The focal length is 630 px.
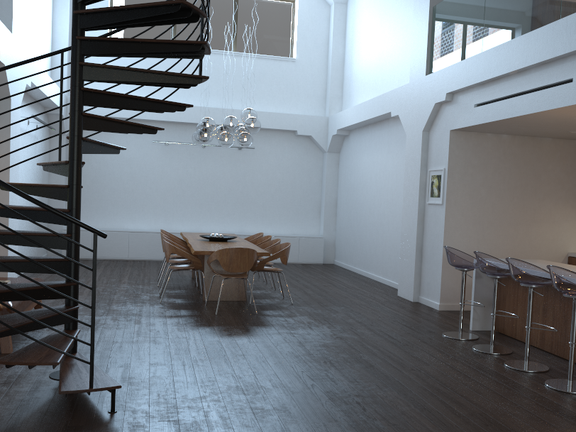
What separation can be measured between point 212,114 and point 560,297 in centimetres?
925

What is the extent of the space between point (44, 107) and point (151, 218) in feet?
10.3

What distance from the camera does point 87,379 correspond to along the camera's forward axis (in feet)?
14.0

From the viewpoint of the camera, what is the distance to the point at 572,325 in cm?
511

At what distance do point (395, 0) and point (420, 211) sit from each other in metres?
4.33

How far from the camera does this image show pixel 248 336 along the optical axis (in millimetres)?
6566

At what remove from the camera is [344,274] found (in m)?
12.4

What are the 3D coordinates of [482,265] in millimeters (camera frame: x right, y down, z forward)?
(1965, 501, 6275)

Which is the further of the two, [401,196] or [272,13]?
[272,13]

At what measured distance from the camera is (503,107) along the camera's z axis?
7312 mm

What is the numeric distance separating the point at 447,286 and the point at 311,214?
20.5 ft

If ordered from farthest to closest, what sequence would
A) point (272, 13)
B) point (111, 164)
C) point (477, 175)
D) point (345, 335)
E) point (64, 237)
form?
point (272, 13) → point (111, 164) → point (477, 175) → point (345, 335) → point (64, 237)

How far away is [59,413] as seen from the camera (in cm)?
411

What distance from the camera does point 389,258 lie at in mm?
11165

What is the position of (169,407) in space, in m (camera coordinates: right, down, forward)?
(-0.81, 1.31, 4.29)

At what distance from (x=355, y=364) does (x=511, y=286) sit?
2475 mm

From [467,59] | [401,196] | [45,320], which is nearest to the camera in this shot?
[45,320]

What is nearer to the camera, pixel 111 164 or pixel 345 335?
pixel 345 335

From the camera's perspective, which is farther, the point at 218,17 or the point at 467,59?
the point at 218,17

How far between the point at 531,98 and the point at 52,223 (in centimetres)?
499

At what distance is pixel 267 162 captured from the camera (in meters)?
14.4

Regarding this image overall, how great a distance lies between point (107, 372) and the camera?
5083 mm

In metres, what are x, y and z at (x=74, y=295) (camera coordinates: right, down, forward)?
(-1.65, 0.62, 4.90)
